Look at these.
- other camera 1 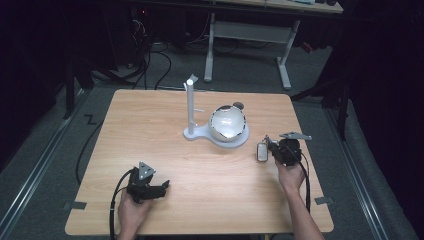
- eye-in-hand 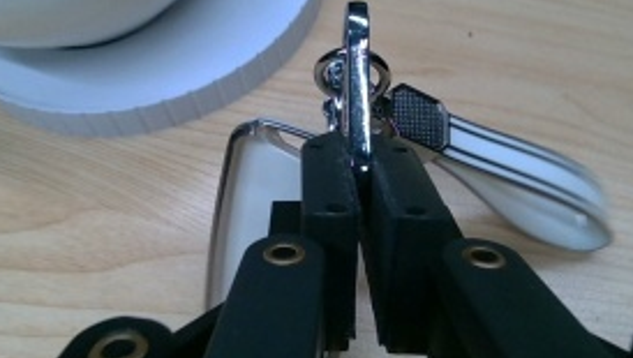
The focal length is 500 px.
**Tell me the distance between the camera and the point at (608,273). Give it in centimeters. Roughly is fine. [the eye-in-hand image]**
16 cm.

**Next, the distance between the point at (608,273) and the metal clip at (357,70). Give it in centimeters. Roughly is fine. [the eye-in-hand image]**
11 cm.

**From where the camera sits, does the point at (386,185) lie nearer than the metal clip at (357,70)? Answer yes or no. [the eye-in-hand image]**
Yes.

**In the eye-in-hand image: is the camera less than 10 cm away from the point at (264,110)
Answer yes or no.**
No.

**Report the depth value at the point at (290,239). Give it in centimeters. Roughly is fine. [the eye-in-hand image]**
8 cm.

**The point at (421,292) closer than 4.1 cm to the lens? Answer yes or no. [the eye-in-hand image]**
No.

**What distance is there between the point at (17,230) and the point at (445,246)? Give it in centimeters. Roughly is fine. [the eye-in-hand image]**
16 cm.

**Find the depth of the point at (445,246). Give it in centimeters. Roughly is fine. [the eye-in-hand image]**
8 cm.

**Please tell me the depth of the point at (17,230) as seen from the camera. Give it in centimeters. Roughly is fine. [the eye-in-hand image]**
18 cm.

